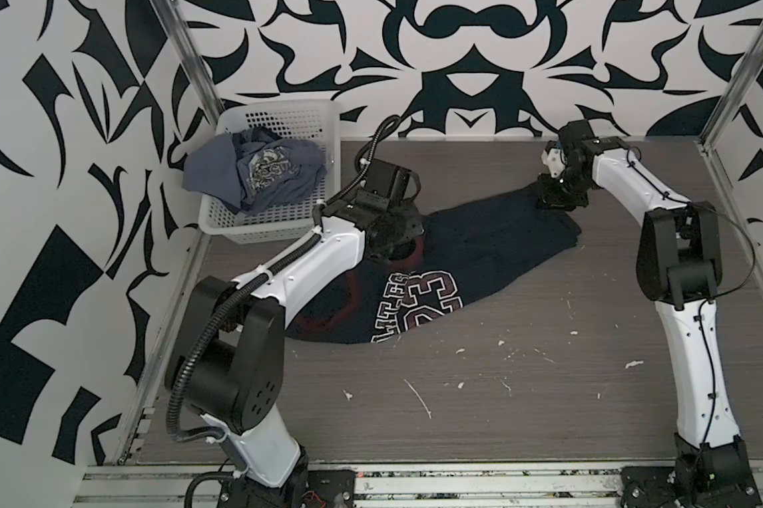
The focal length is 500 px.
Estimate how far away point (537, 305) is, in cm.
96.2
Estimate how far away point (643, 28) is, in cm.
104.9
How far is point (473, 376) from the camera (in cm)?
87.5
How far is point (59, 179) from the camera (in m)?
0.739
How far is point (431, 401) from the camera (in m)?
0.848
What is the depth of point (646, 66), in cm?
113.5
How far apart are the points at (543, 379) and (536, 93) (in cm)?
63.5
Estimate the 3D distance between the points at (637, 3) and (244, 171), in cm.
86.9
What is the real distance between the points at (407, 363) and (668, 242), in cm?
49.6
